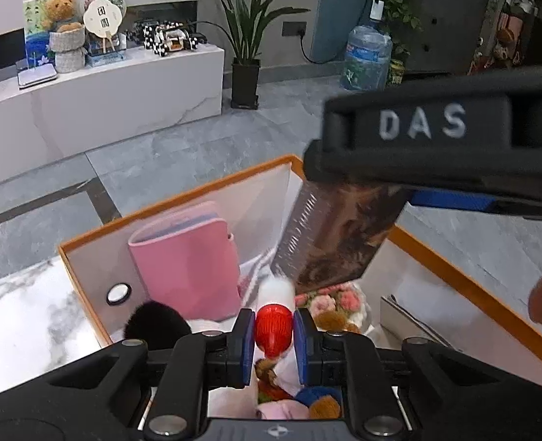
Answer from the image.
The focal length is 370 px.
Measured from the camera, is pixel x=188, y=55 farther than pixel x=27, y=164?
(A) No (B) Yes
(B)
Measured from the camera, is pixel x=21, y=124 farther than pixel x=205, y=86?
(A) Yes (B) No
(B)
How far is pixel x=204, y=54 from me, looking through this camera?
(A) 71 cm (B) 135 cm (C) 258 cm (D) 493 cm
(B)
distance from camera to pixel x=195, y=69?
(A) 136 cm (B) 198 cm (C) 94 cm (D) 65 cm
(A)
